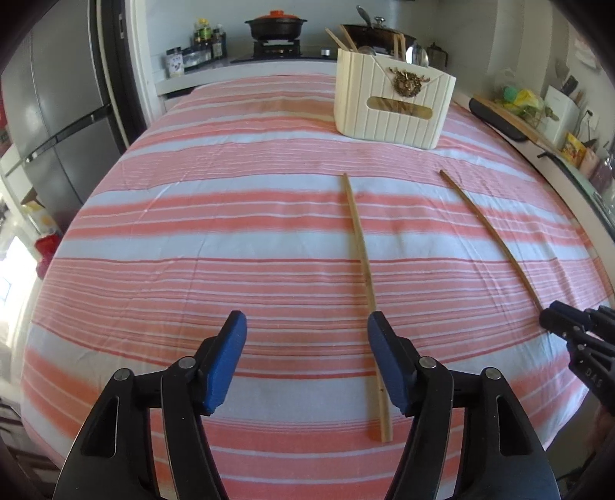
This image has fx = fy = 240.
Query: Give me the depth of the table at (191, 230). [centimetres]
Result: around 18.4 cm
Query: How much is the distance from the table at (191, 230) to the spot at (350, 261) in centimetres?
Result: around 13.2 cm
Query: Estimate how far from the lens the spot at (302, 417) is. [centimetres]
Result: around 10.4 cm
